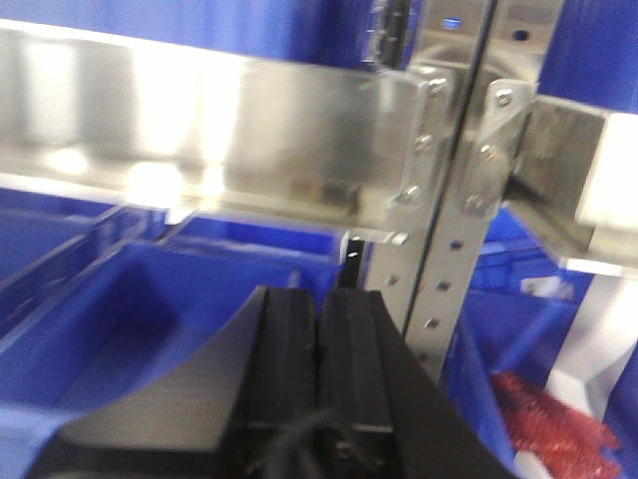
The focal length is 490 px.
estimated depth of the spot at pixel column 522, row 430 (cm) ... 82.9
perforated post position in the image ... column 449, row 249
